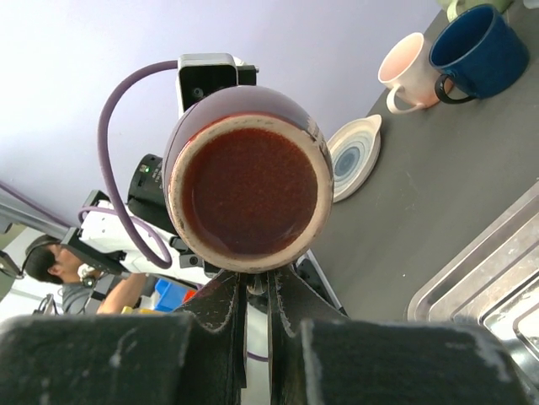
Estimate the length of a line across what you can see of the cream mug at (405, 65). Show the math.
True size ≈ 11.6 cm
Endpoints: (399, 42), (417, 109)
Size in pixels = √((417 − 399)² + (109 − 42)²) = 69 px
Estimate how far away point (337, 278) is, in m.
0.551
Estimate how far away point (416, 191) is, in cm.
48.5
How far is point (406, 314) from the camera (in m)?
0.407
